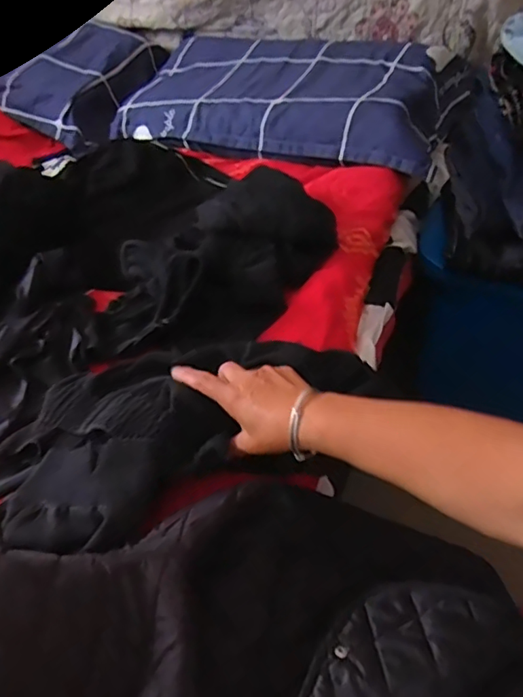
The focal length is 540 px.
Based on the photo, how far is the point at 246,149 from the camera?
0.97m

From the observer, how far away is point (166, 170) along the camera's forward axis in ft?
2.93

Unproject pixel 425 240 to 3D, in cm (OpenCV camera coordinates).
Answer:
(26.4, -17.3, 87.5)

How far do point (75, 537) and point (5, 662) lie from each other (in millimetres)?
106

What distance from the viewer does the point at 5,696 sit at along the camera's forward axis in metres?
0.35

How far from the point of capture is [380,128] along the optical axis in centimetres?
86.0

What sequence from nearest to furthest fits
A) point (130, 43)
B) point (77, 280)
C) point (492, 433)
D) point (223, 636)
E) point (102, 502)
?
1. point (492, 433)
2. point (223, 636)
3. point (102, 502)
4. point (77, 280)
5. point (130, 43)

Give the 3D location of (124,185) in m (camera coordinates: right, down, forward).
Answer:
(-0.222, -0.266, 0.883)

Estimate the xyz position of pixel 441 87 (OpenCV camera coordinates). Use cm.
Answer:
(32.7, -47.2, 98.5)

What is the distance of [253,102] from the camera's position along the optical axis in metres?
0.96

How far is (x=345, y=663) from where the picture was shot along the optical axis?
402 mm

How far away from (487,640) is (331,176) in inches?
25.34

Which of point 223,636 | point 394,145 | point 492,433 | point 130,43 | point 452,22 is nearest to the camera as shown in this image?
point 492,433

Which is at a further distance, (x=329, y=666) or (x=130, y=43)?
(x=130, y=43)

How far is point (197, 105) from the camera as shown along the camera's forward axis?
100.4cm

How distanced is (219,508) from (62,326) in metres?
0.34

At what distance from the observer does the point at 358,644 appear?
417 mm

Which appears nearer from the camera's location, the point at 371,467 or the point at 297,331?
the point at 371,467

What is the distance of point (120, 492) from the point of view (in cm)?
46.6

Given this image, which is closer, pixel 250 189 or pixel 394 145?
pixel 250 189

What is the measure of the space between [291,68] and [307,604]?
93.2 cm

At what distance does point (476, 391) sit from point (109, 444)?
74.2 centimetres

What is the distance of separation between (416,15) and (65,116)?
70.0 centimetres
